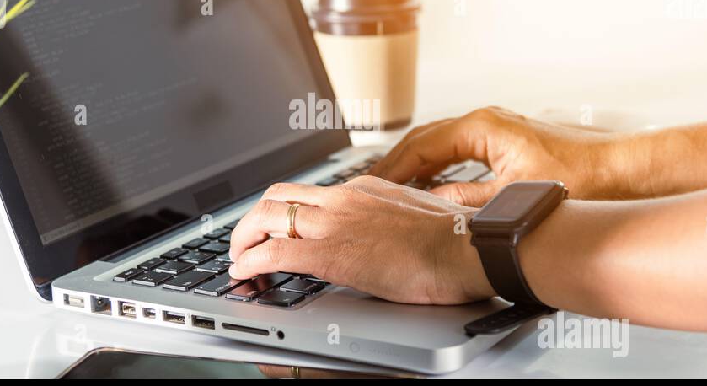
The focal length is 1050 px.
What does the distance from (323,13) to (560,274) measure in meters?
0.77

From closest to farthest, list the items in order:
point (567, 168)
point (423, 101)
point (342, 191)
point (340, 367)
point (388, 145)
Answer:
point (340, 367), point (342, 191), point (567, 168), point (388, 145), point (423, 101)

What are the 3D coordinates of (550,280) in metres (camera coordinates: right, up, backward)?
(0.14, -0.06, -0.74)

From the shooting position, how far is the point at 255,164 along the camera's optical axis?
3.57ft

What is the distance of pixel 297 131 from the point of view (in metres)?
1.17

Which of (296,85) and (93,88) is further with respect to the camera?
(296,85)

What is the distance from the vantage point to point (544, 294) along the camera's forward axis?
29.3 inches

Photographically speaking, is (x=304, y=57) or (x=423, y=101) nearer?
(x=304, y=57)

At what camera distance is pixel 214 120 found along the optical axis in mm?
1056

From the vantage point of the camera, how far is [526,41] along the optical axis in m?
1.91

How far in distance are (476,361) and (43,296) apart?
0.34 m

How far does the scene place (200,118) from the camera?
1.04m

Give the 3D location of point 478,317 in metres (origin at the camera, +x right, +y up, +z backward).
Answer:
(0.09, -0.09, -0.74)

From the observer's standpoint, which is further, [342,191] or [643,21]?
[643,21]

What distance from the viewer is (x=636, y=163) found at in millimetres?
1057

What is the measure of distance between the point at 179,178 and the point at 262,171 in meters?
0.13

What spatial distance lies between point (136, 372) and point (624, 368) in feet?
1.08

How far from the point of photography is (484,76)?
1.75m

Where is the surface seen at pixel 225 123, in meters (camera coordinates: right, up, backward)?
(-0.13, 0.07, -1.07)

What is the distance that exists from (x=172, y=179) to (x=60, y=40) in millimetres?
164

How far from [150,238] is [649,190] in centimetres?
50

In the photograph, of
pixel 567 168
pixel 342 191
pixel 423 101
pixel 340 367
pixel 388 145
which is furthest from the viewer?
pixel 423 101

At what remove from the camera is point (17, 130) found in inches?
33.3
